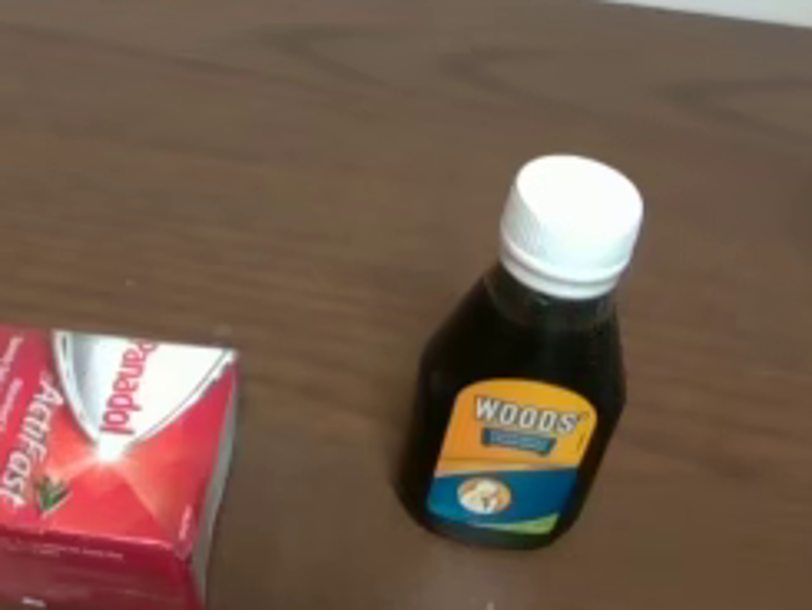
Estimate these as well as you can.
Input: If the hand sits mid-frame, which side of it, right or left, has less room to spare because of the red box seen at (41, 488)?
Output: Left
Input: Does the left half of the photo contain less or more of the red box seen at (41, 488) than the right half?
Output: More
